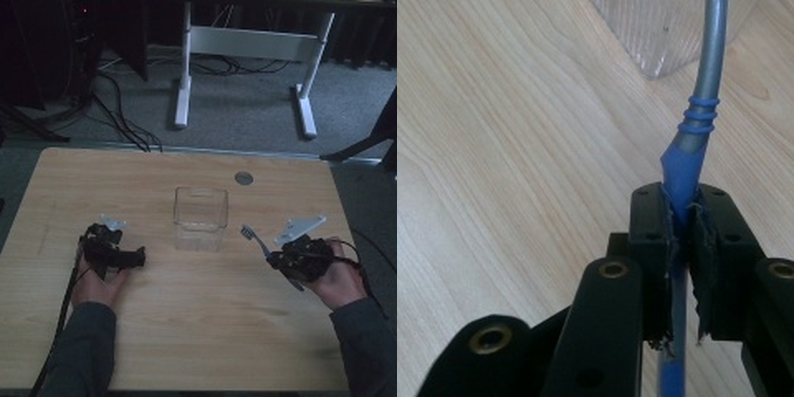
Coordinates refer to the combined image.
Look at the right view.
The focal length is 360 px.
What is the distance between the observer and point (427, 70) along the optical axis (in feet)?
0.771

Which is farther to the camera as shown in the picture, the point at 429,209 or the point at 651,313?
the point at 429,209

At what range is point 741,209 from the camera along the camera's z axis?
0.708 ft

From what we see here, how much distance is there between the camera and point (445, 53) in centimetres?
23.8

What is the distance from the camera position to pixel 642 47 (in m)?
0.218

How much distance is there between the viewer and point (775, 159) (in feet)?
0.740

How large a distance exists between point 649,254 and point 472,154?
17.0cm

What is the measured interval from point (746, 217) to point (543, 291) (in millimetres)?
129

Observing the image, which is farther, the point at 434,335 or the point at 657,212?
the point at 434,335

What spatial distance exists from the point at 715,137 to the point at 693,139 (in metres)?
0.151

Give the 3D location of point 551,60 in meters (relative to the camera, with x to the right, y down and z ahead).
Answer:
(-0.028, -0.090, 0.240)

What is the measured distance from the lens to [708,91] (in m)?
0.087

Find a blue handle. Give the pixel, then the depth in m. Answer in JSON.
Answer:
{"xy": [687, 153], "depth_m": 0.091}

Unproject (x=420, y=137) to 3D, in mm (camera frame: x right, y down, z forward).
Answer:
(-100, -35, 222)

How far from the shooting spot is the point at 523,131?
0.225 m

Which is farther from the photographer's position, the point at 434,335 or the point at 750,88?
the point at 750,88

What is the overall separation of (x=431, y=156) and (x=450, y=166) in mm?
13

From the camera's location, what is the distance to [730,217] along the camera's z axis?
0.272 ft
